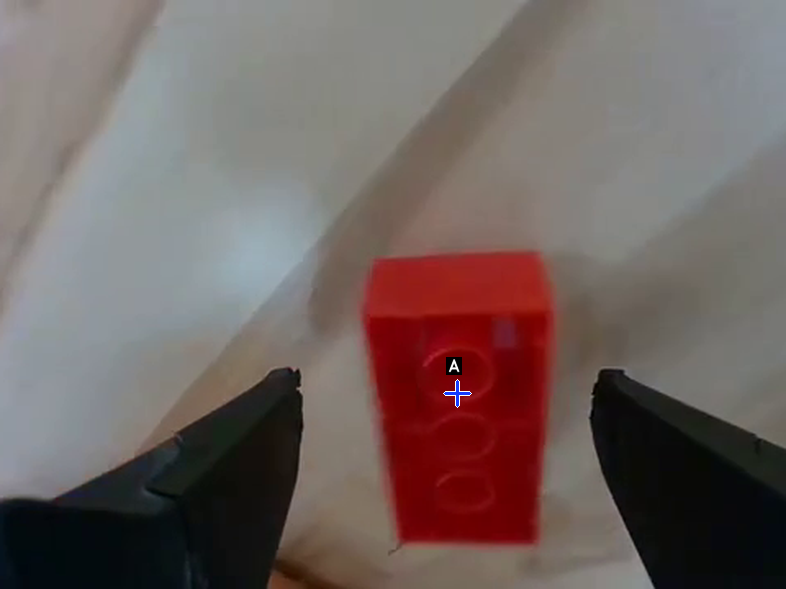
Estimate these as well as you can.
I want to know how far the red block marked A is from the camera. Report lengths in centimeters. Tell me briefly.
About 9.6 cm.
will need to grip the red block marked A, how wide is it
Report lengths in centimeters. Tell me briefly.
It's about 3.1 cm across.
